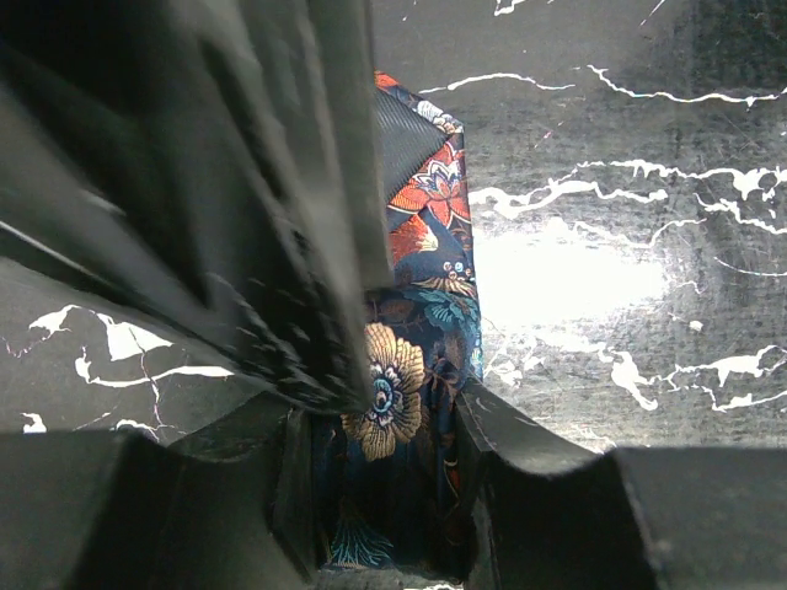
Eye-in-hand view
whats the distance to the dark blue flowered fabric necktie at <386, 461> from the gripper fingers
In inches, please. The Euclidean distance from the gripper fingertips to the dark blue flowered fabric necktie at <386, 461> is 2.0 in.
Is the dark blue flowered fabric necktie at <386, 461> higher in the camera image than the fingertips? No.
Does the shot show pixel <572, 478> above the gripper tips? No.
